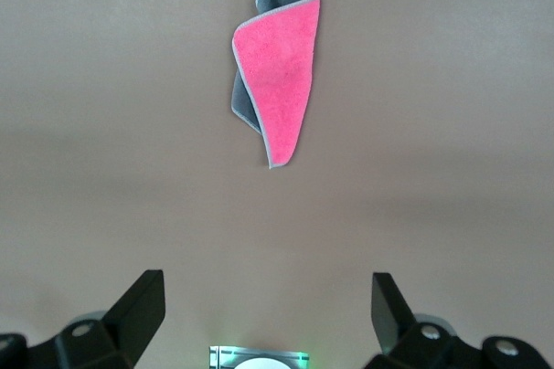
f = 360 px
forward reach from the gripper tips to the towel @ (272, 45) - 39.0 centimeters
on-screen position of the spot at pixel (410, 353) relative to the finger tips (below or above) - below
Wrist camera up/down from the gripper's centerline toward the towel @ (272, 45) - up
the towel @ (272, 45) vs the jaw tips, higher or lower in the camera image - higher
